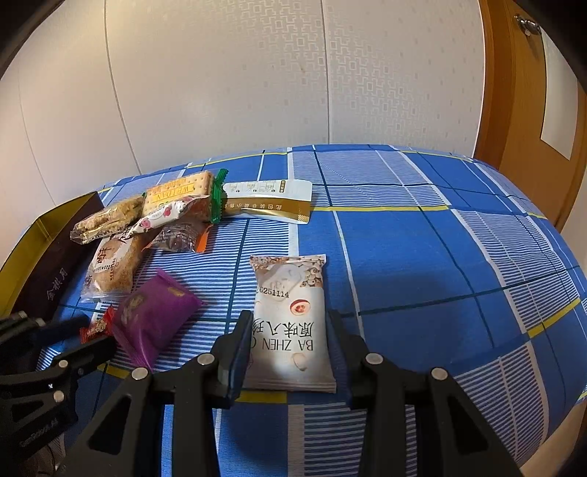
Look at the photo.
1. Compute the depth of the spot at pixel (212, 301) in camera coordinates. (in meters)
Depth: 0.143 meters.
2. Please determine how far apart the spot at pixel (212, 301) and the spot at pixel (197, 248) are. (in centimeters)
Roughly 5.2 centimeters.
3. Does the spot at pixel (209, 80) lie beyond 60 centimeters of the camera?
Nope
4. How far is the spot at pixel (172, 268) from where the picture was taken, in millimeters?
Estimated at 166 millimeters.
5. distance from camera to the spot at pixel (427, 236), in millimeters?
I'd estimate 169 millimeters.
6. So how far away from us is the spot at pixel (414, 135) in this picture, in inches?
I'd say 13.7 inches.
